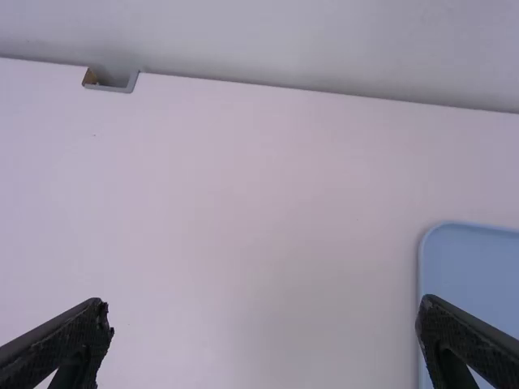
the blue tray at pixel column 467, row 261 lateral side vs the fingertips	right
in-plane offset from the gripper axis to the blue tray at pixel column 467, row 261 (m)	right 0.192, then down 0.109
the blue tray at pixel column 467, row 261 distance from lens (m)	0.295
